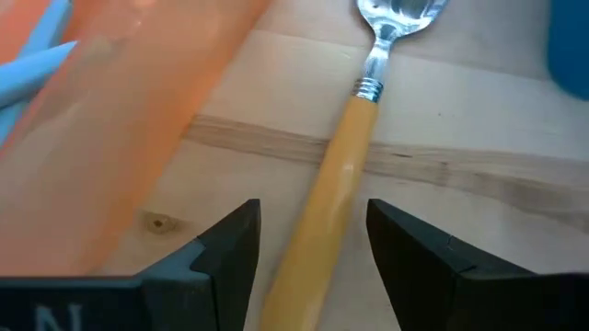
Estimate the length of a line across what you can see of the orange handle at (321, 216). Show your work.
Physical size ≈ 1.7 cm
Edge pixels: (304, 211), (346, 225)
Size in the image = √((346 − 304)² + (225 − 211)²) = 44 px
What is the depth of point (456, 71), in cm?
13.3
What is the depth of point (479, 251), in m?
0.07
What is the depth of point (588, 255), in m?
0.11
